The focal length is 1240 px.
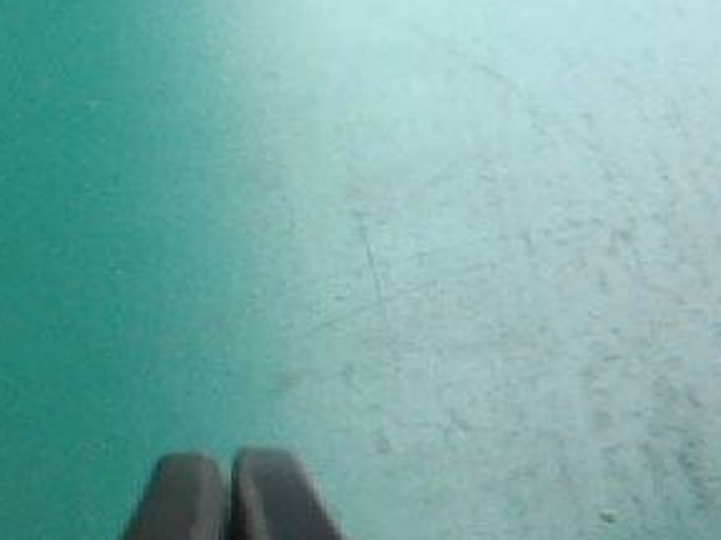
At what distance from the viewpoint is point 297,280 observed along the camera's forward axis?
35.7 centimetres

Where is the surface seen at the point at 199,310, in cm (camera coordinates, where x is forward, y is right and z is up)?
(35.0, -4.5, -1.2)

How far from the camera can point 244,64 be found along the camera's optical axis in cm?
41.4

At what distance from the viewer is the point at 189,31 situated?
1.391ft

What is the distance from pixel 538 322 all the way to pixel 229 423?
3.52 inches

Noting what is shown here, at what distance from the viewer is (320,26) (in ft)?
1.396

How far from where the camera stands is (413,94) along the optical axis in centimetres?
40.5

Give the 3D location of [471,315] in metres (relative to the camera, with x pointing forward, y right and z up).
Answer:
(0.351, 0.030, -0.012)

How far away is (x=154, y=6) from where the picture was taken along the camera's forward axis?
433mm

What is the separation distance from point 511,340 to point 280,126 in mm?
105

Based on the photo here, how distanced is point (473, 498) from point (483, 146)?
0.121m

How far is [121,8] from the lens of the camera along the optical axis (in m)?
0.432

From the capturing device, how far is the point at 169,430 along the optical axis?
326 millimetres

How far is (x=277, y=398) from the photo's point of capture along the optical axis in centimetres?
33.3

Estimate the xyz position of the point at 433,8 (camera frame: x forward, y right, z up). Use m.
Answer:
(0.431, 0.025, 0.090)

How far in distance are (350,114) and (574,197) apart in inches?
2.94

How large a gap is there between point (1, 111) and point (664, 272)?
0.212 metres

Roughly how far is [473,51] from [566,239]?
8.4cm
